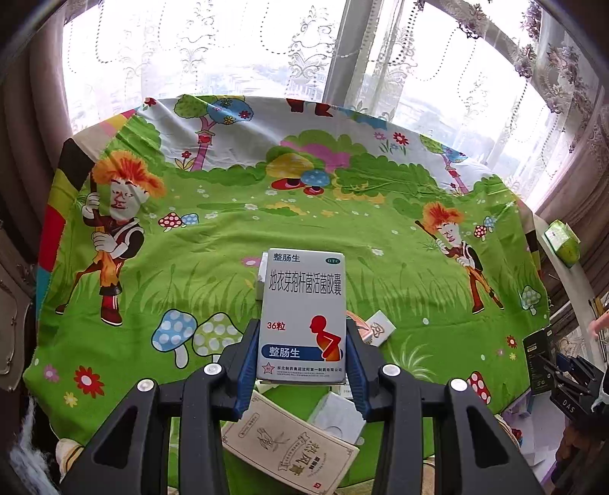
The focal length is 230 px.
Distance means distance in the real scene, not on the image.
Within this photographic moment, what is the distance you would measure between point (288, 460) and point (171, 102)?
59.9cm

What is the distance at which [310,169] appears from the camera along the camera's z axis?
424 millimetres

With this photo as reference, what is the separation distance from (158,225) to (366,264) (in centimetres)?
30.8

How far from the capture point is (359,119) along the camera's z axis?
45.9cm

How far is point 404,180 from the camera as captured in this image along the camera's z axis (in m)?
0.459

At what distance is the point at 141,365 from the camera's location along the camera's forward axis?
17.5cm

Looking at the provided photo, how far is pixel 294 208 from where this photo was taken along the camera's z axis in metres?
0.378

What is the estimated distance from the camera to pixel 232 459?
0.478 feet

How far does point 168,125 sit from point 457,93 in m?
0.686

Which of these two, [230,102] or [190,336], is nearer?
[190,336]

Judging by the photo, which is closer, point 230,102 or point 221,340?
point 221,340

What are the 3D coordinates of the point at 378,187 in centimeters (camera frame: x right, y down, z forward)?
(15.9, -15.5, 44.3)

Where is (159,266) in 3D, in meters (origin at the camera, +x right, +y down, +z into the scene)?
(-0.176, 0.003, 0.257)

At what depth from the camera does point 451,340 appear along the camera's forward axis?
26.3cm

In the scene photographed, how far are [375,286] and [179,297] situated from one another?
0.243 metres

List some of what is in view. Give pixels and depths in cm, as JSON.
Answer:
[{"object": "white box", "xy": [337, 417], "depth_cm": 15.4}, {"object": "small white carton", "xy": [381, 324], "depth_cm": 24.6}, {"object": "cartoon cloth", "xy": [228, 236], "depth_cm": 31.0}, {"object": "beige box", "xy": [293, 446], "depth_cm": 13.0}, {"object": "silver medicine box", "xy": [303, 305], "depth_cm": 10.6}]

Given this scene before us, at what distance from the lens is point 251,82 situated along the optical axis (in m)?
0.396

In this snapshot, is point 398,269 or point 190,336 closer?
point 190,336
